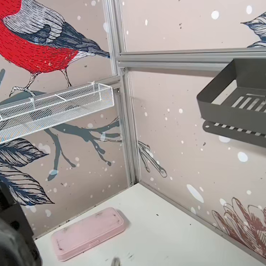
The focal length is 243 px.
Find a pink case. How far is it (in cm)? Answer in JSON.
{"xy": [90, 233], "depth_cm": 67.6}
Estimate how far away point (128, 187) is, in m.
0.967
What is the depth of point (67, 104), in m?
0.685
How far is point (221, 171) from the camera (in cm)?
62.1
